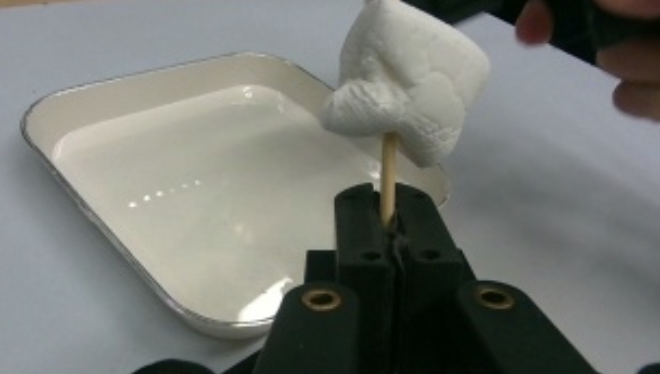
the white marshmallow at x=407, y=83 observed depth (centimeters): 10
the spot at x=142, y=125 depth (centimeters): 24
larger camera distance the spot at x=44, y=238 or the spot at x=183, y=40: spot at x=183, y=40
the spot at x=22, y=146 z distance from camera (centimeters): 21
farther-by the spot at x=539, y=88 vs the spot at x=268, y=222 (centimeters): 19
